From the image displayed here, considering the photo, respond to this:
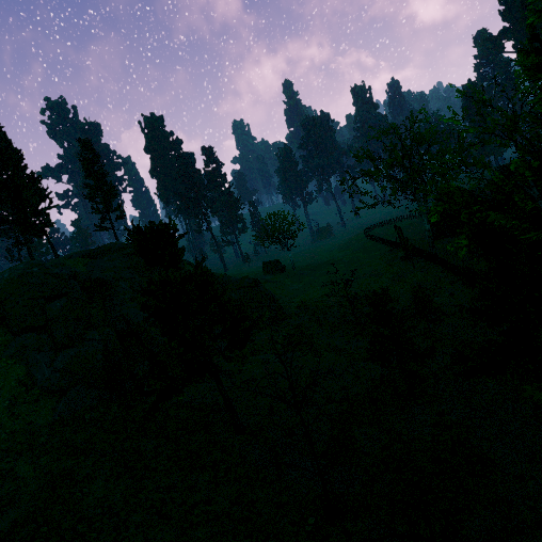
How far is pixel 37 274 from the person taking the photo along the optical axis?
2479cm

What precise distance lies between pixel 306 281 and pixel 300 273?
16.4 feet

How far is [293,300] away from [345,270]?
11247 millimetres

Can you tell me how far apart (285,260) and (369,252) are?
82.2 ft

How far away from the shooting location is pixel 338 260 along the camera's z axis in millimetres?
56216

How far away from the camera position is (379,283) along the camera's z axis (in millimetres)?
39146

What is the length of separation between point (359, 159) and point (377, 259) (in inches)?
624

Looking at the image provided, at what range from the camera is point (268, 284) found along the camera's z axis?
1903 inches

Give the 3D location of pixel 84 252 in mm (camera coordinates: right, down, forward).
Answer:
(-21069, -2128, 38247)

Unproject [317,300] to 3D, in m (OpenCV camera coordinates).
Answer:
(5.19, 3.20, 38.06)

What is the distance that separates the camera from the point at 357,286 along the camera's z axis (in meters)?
39.9

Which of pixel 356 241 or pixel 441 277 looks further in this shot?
pixel 356 241

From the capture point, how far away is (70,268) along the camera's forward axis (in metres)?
29.2

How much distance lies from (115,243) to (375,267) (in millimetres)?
32328

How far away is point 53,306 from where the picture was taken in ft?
80.8

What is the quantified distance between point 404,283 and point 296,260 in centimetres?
3762

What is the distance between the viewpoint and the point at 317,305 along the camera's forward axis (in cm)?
3624

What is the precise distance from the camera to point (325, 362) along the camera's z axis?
81.4 feet

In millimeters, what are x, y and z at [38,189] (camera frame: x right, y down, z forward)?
(-28327, -9984, 40621)
